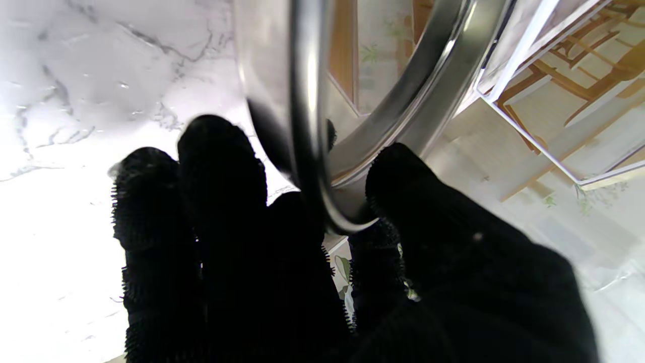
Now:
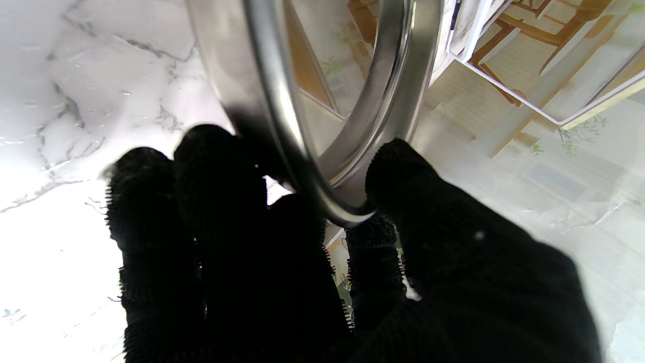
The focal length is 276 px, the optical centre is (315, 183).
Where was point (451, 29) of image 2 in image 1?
[482, 67]
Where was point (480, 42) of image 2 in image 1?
[510, 83]
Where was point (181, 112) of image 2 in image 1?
[183, 112]
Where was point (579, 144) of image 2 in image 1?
[594, 205]
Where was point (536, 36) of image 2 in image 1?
[567, 87]
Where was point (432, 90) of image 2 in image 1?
[453, 122]
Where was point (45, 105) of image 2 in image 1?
[31, 86]
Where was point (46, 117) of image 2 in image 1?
[31, 99]
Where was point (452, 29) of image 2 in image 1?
[483, 68]
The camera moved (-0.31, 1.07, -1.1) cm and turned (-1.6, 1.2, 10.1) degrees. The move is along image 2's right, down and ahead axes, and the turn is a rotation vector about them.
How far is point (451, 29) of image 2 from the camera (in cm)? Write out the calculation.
Same point in image 1: (482, 67)
Lens distortion: small
With the camera's turn undone = (482, 67) rotated by (1.6, -1.2, -10.1) degrees = (453, 32)
Shift in y = 32 - 29 = 3 px, too small to triangulate
Depth: about 34.4 cm
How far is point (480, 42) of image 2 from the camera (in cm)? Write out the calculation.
Same point in image 1: (510, 83)
Lens distortion: small
With the camera's turn undone = (510, 83) rotated by (1.6, -1.2, -10.1) degrees = (483, 43)
Shift in x = 483 - 480 = 3 px, too small to triangulate
Depth: about 69.4 cm
